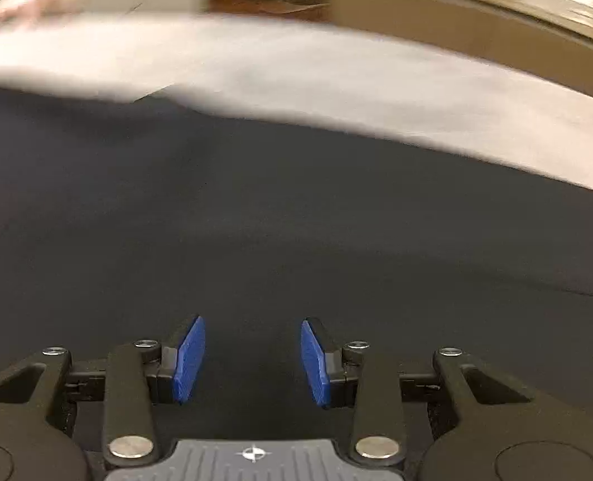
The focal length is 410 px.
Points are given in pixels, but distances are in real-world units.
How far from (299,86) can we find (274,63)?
2.48 inches

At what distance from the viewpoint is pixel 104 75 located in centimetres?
40.4

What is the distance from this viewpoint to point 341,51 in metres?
0.487

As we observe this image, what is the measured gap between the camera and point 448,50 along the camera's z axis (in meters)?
1.330

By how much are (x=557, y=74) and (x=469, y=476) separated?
5.553ft

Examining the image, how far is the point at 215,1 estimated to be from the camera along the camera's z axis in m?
1.428

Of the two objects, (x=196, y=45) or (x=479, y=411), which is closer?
(x=479, y=411)

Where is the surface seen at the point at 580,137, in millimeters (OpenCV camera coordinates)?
(351, -119, 412)

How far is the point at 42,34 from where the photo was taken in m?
0.528

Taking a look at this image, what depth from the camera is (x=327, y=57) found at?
0.467 meters

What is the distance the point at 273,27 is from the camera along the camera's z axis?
538 mm

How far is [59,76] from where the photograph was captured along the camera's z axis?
40.6 centimetres

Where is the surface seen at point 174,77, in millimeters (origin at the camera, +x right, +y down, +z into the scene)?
(-127, -174, 404)

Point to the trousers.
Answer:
[203, 217]

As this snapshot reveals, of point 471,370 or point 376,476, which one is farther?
point 471,370

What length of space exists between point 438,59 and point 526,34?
106.4 cm

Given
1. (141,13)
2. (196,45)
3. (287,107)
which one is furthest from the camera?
(141,13)
